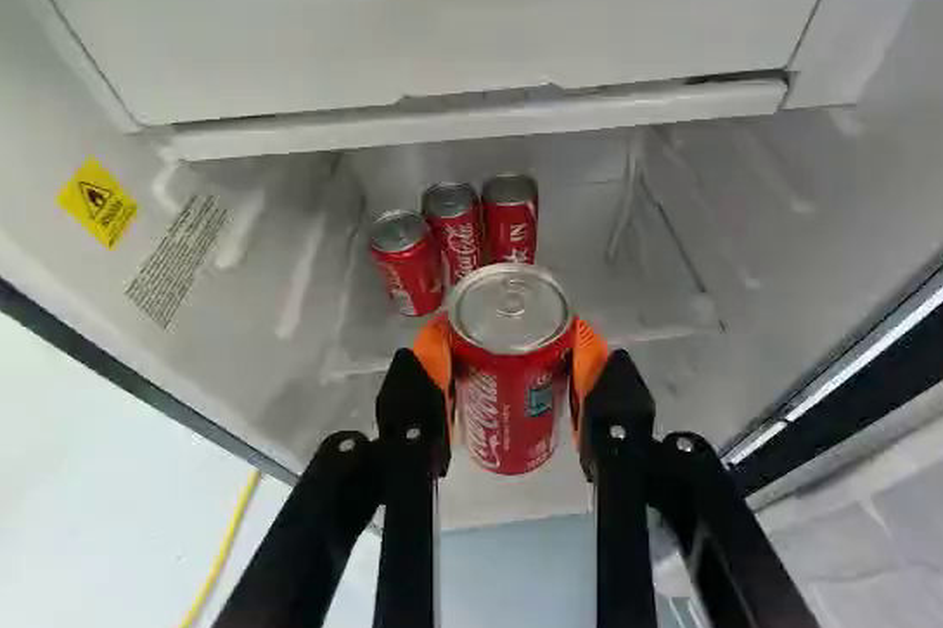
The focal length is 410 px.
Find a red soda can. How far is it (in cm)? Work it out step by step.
Pixel: (509, 194)
Opposite edges: (485, 217), (537, 217)
Apparent span = 537 - 485 = 52 px
Actual span ≈ 5.1 cm
Depth = focal length * actual span / apparent span = 410 * 5.1 / 52 = 40.2 cm
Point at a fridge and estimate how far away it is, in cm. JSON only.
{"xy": [756, 56], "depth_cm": 21.0}
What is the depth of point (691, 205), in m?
0.44
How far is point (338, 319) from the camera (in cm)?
43.4
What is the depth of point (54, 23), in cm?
15.6
